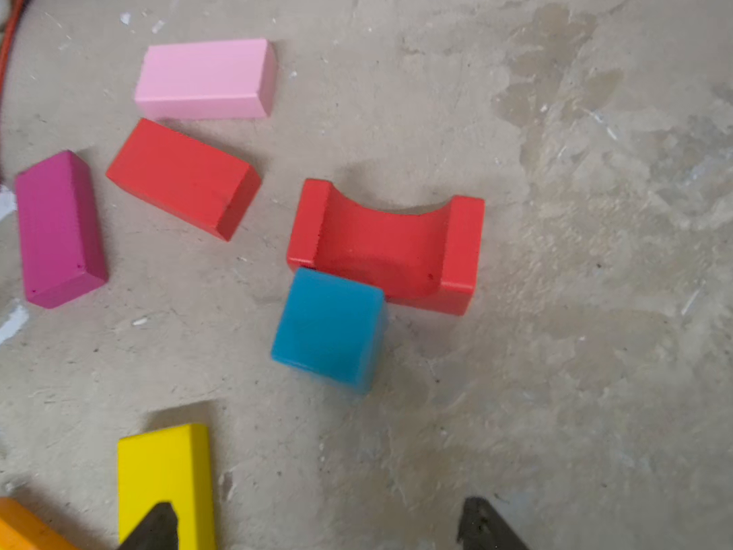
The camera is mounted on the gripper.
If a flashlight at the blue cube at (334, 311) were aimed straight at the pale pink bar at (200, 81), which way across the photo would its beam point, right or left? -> Left
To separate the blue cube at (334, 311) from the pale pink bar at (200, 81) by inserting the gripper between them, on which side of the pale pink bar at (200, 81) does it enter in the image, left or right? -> Right
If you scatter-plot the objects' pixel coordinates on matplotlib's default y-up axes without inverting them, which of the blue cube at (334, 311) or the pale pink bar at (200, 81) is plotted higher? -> The blue cube
